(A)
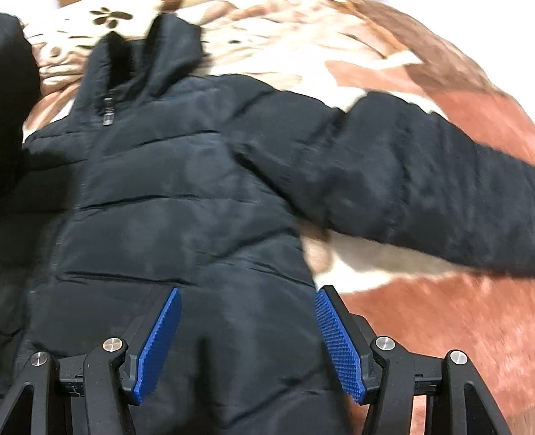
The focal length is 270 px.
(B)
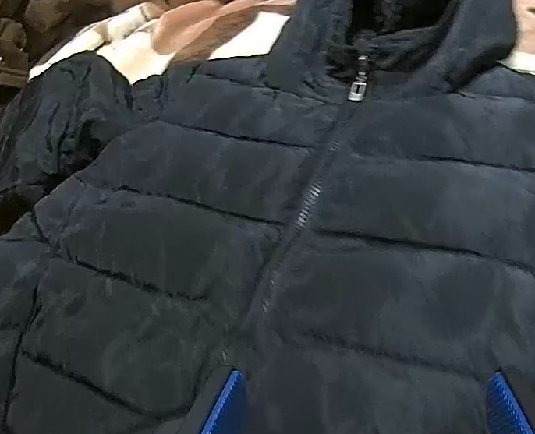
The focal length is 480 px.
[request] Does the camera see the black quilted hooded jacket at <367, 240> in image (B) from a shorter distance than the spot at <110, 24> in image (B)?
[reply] yes
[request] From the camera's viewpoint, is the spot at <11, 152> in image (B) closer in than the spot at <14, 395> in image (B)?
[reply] no
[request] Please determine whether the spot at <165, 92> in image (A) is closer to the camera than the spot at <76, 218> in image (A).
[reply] no
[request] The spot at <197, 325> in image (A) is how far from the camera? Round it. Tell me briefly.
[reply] Measured from the camera, the spot at <197, 325> in image (A) is 6 inches away.
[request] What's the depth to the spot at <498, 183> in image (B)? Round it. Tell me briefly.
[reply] The spot at <498, 183> in image (B) is at a depth of 12 inches.
